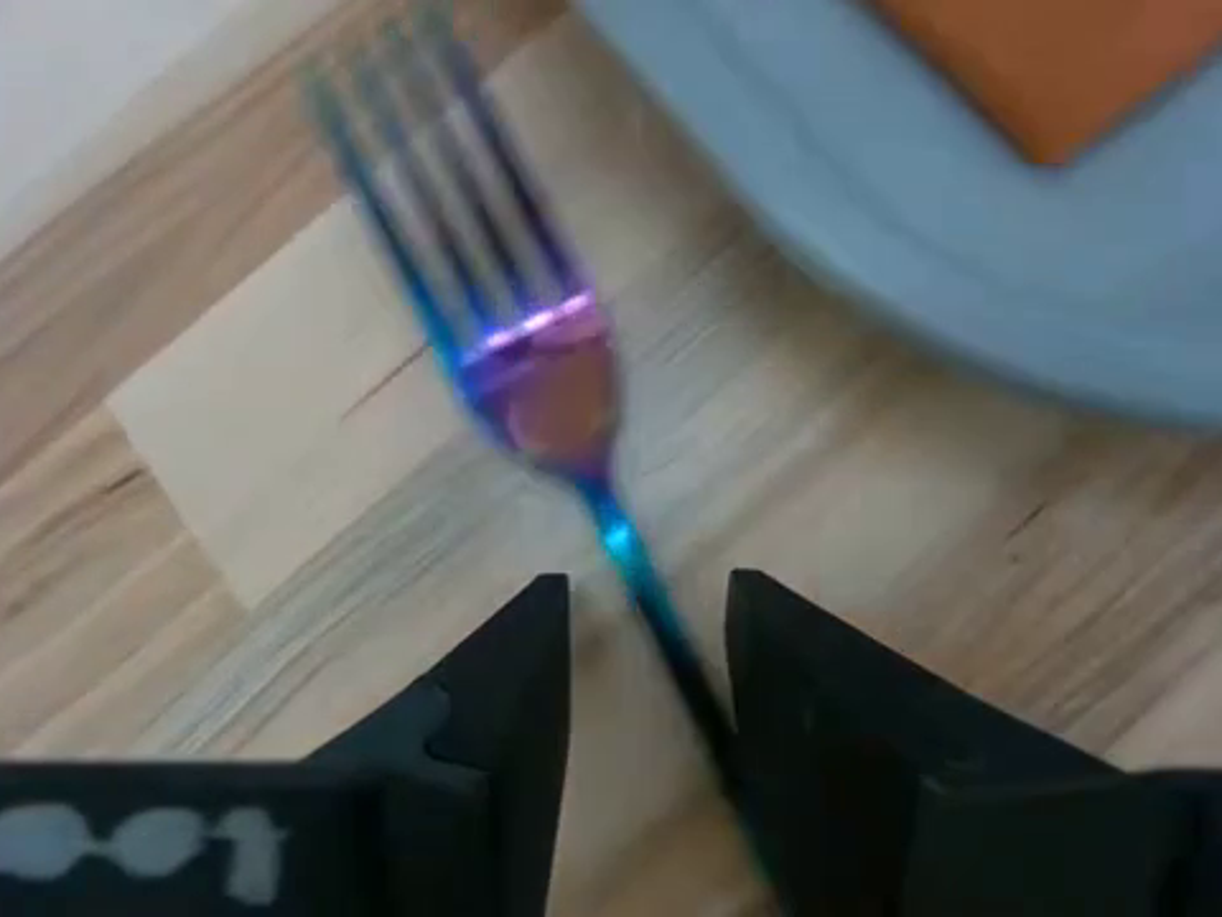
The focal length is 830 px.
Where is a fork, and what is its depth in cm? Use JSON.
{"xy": [500, 332], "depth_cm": 12.1}
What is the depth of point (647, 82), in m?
0.12
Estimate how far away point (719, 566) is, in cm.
11.4
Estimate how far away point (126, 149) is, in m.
0.14
